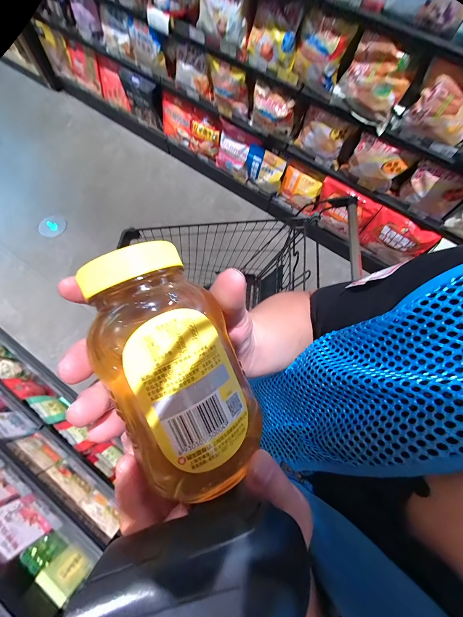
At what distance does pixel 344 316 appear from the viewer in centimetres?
28.6

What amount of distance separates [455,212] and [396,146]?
1.247ft

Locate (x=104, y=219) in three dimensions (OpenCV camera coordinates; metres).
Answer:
(-0.855, -0.601, 1.701)

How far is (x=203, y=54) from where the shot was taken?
4.096 ft

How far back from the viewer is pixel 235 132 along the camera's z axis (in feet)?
4.826

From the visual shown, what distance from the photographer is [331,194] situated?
1329 mm

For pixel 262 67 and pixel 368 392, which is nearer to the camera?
pixel 368 392

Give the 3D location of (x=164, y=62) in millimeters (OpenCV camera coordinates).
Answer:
(-357, -1308, 1349)

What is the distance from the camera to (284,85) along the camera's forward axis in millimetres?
1116

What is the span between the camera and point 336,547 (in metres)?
0.216

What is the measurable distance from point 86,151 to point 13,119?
22.75 inches

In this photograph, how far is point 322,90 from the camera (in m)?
1.049

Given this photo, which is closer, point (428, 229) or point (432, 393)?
point (432, 393)

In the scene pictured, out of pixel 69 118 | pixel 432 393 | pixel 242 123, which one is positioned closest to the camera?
pixel 432 393

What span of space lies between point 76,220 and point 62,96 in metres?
1.044

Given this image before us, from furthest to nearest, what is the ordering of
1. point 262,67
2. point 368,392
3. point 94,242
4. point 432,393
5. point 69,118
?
point 69,118
point 94,242
point 262,67
point 368,392
point 432,393

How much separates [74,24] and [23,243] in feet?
4.348

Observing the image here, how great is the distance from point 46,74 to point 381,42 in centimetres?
231.4

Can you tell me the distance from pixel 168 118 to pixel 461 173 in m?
1.590

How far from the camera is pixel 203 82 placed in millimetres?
1340

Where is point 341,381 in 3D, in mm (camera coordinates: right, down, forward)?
(101, 67, 232)

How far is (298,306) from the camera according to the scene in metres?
0.344
